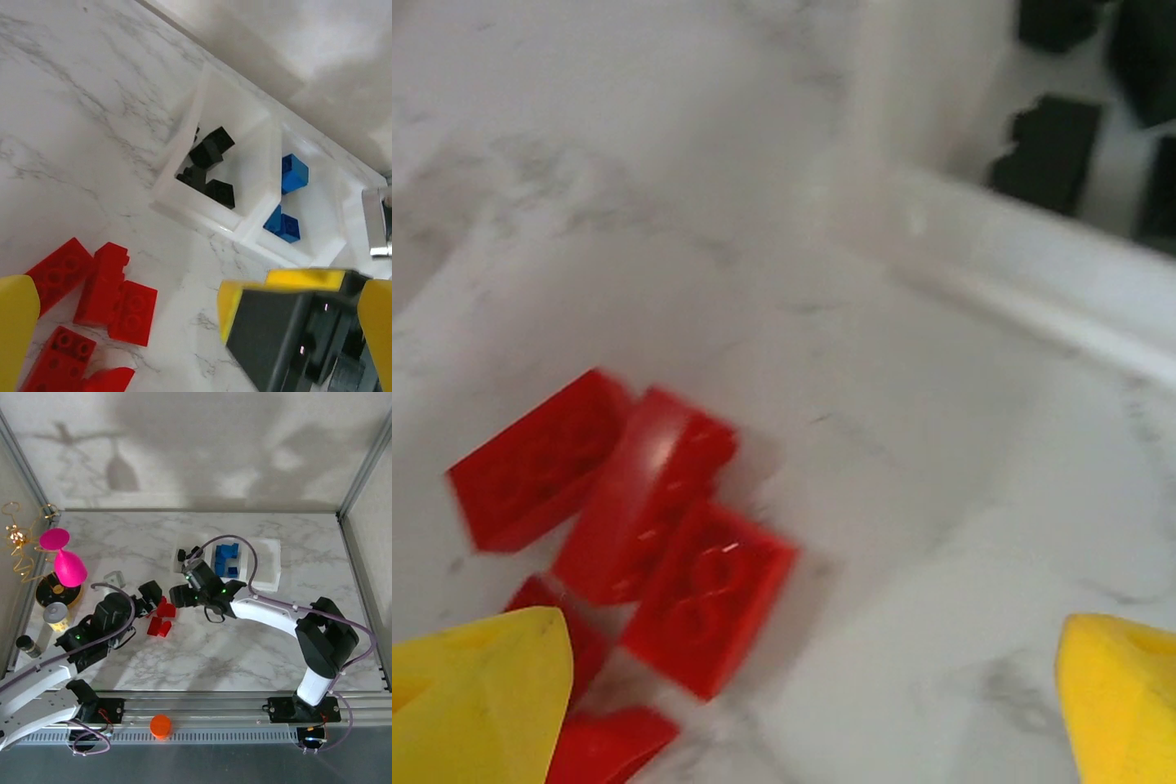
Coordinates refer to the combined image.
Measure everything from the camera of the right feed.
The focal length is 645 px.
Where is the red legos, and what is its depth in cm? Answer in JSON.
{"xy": [637, 515], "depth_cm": 18.3}
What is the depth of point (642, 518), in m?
0.184
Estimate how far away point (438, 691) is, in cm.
6.7
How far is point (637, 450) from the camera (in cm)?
18.8
